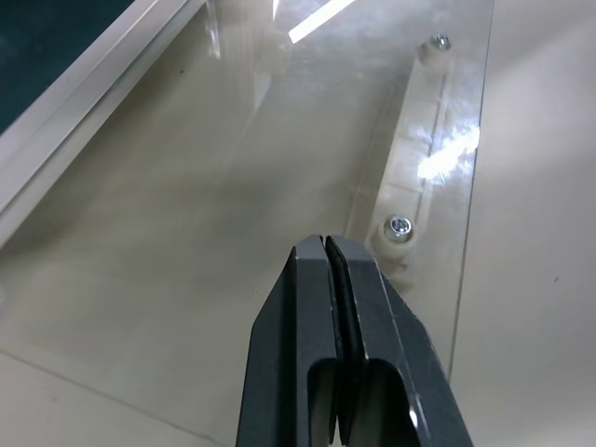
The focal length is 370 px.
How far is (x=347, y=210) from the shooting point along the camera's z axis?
0.137 meters

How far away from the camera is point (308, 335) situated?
6.0 cm

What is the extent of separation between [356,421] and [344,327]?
1.7 centimetres

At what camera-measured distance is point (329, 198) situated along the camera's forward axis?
14.4 centimetres

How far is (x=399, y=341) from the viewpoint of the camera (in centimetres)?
6.2

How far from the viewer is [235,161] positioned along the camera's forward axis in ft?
0.521

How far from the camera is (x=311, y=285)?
69mm

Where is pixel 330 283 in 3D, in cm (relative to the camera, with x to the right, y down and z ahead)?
(0.6, 1.1, 7.0)

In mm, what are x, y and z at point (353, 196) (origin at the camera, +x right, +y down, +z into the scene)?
(21, -11, 141)

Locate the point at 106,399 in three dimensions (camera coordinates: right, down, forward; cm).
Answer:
(-5.7, 5.2, 10.8)

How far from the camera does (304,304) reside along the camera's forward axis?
65 millimetres

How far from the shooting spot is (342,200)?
0.141 metres

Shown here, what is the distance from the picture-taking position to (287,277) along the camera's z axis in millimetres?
76
